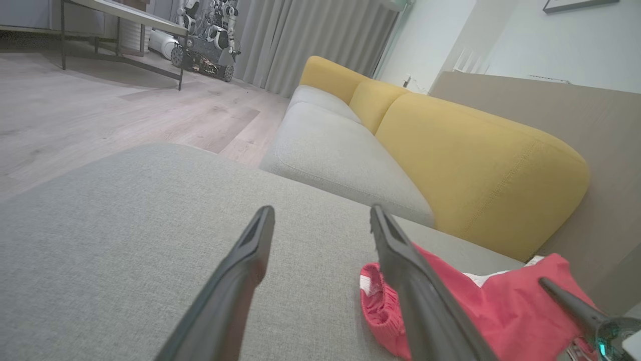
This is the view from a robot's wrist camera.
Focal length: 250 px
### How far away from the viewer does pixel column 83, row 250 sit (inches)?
Maybe 8.6 inches.

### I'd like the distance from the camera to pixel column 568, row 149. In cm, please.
Pixel column 568, row 149 sits about 64.9 centimeters away.

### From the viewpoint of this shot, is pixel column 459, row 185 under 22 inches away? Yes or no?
no

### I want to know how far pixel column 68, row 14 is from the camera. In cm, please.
The depth is 157.5 centimeters.

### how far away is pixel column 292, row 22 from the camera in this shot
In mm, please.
That's 3235 millimeters.

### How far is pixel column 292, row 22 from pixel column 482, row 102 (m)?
I'd say 2.938 meters.

